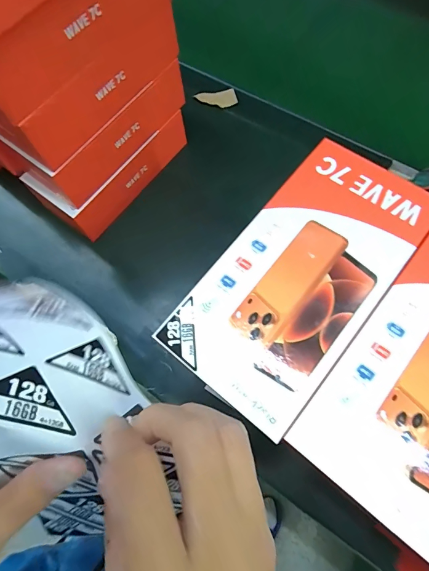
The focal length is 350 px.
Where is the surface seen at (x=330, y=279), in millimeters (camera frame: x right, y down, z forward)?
(69, -3, 206)

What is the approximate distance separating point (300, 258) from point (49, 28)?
0.234 m

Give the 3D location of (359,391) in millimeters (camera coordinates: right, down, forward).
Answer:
(77, 56, 183)

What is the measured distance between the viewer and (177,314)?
0.682 ft

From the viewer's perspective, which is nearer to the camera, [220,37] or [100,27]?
[100,27]

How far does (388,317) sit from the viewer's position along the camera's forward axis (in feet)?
0.644

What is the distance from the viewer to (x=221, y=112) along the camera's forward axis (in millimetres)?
475

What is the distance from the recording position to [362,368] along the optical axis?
187mm

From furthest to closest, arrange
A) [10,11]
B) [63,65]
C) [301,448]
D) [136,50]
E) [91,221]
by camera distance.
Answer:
[91,221] > [136,50] > [63,65] > [10,11] > [301,448]

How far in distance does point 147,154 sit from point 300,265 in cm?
27.6

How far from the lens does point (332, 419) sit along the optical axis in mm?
180

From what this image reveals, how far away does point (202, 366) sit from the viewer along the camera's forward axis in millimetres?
195

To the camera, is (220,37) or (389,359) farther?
(220,37)

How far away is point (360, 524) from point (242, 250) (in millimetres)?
255

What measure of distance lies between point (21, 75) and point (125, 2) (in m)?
0.103

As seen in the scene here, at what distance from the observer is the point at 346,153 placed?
0.771 ft

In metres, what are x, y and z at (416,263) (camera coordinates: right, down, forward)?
(0.120, -0.013, 0.206)

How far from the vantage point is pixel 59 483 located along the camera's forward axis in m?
0.131

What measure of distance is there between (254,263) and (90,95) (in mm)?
222

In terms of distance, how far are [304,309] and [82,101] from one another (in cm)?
26.1

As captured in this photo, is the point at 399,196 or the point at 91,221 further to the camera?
the point at 91,221

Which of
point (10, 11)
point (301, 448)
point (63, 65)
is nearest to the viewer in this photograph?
point (301, 448)

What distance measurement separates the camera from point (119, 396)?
0.537 ft
